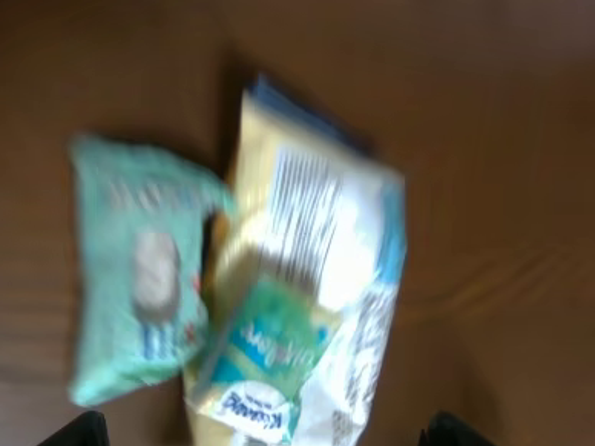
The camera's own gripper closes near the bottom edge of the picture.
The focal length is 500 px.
To line the gripper up with the green packet located at 269,347, it needs to move 4 millimetres right.
Measured along the approach axis, the fingertips are short of the green packet located at 269,347 by 121 millimetres.
